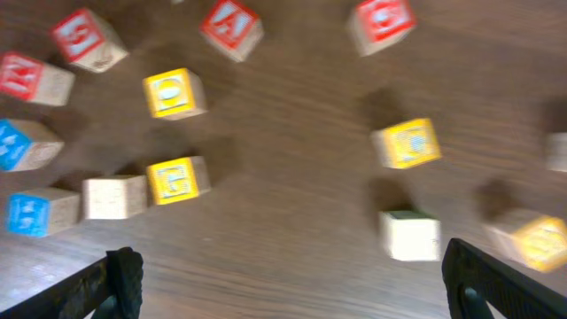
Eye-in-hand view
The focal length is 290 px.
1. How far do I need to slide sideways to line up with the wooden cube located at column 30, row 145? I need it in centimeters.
It comes to 19.5cm to the left.
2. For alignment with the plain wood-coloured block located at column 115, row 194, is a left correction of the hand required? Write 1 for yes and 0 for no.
1
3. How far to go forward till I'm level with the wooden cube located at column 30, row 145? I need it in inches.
Around 5.1in to go.
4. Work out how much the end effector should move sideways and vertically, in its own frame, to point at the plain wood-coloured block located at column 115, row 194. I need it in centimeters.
Go 12.7cm to the left and 4.7cm down.
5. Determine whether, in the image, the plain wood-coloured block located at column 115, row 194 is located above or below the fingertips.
In the image, the plain wood-coloured block located at column 115, row 194 is above the fingertips.
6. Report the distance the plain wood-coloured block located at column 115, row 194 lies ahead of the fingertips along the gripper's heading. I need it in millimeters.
112mm ahead.
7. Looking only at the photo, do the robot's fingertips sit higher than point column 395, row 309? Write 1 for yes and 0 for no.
1.
